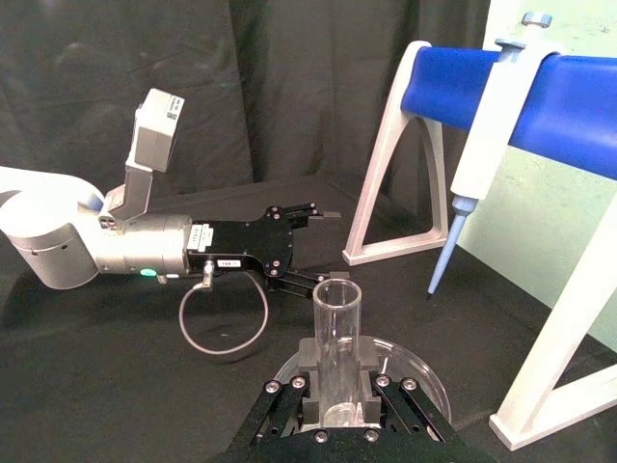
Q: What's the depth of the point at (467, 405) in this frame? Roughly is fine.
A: Roughly 0.34 metres
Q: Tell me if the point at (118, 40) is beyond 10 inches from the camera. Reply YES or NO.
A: YES
